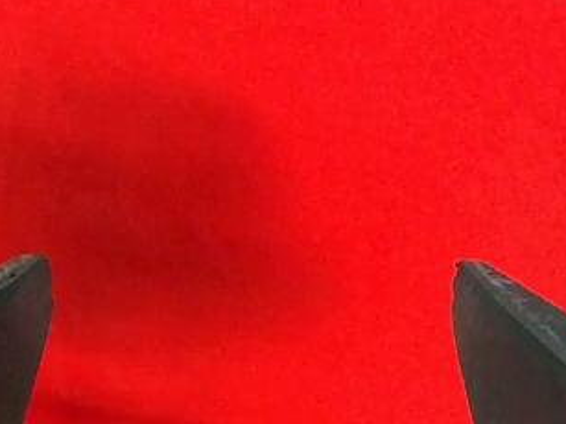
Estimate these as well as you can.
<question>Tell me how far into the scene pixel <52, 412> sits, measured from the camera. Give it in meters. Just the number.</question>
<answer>0.30</answer>
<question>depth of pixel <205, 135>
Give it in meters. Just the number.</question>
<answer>0.27</answer>
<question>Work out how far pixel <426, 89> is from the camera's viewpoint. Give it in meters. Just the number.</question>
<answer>0.27</answer>
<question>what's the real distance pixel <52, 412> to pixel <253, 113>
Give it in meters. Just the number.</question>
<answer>0.15</answer>
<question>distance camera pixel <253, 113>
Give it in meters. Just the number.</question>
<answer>0.27</answer>
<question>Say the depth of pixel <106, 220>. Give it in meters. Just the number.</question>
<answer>0.27</answer>
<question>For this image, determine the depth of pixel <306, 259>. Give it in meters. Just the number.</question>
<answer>0.29</answer>
